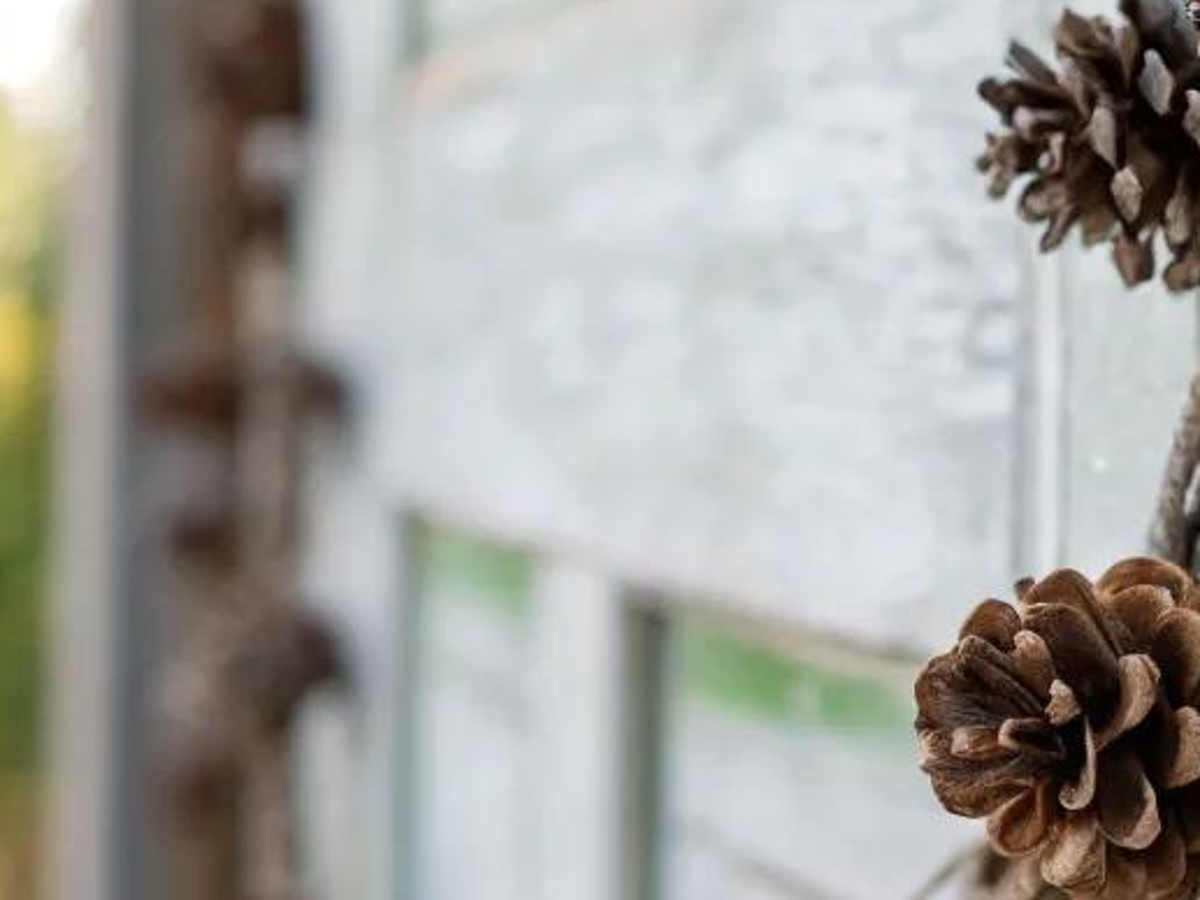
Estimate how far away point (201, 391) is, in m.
1.27
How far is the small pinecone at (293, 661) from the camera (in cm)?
117.4
